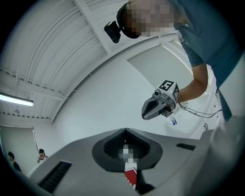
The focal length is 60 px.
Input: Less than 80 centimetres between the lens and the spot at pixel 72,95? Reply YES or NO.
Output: NO.
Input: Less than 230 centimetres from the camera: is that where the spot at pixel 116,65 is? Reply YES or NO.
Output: YES.
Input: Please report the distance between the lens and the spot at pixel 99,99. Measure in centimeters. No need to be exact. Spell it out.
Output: One hundred twenty-five centimetres.
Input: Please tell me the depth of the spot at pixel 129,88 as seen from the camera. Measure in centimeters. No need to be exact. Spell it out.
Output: One hundred thirteen centimetres.
